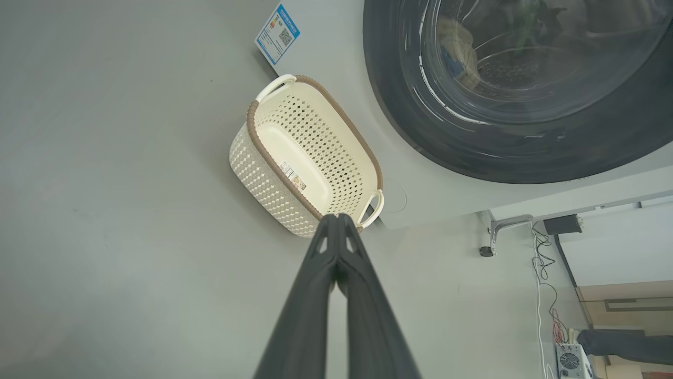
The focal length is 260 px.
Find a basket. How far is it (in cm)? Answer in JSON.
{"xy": [305, 165], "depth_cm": 59.0}
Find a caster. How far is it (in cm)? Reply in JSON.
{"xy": [485, 250], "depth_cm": 117.0}
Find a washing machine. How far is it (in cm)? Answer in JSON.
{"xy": [503, 95], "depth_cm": 41.6}
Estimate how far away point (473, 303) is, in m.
0.983
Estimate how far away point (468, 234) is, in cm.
113.7
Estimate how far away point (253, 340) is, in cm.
40.7
